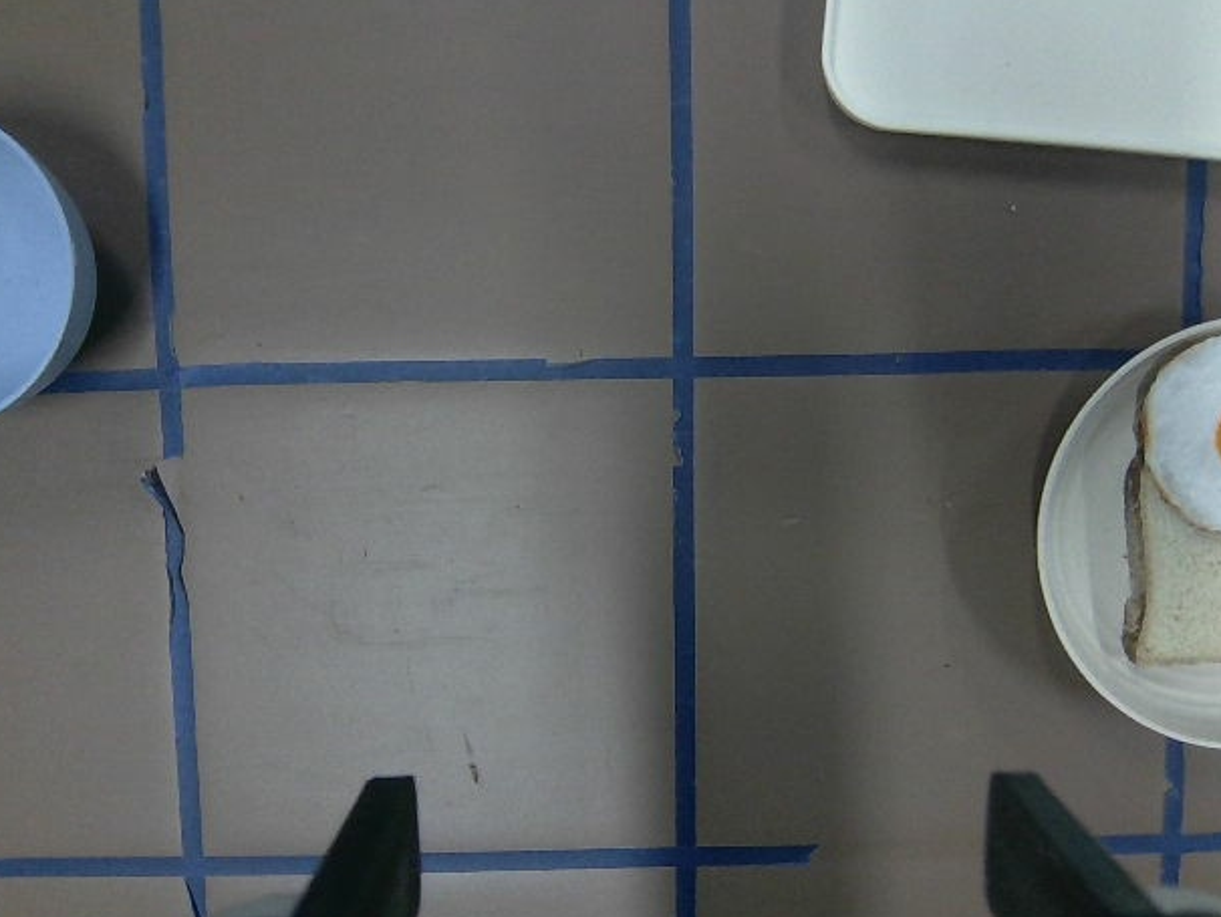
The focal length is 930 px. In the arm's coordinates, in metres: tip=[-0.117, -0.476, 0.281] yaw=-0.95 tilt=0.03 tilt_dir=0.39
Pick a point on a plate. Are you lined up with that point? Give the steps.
Plate: at (1191, 702)
Going straight down, the gripper lands at: (644, 537)
Offset right in the picture ≈ 0.263 m
Offset up in the picture ≈ -0.081 m
Picture right, in the arm's axes = (cos(yaw), sin(yaw)) = (cos(-0.95), sin(-0.95)) = (0.582, -0.813)
Picture up, in the arm's axes = (-sin(yaw), cos(yaw)) = (0.813, 0.582)
Move = offset right × picture right + offset up × picture up = 0.263 × (0.582, -0.813) + (-0.081) × (0.813, 0.582) = (0.087, -0.261) m
Target = tip + move = (-0.117, -0.476) + (0.087, -0.261) = (-0.030, -0.737) m
Distance to move = √(0.087² + (-0.261)²) = 0.275 m
Lined up (within 0.02 m)? 0.275 ≥ 0.02, so no
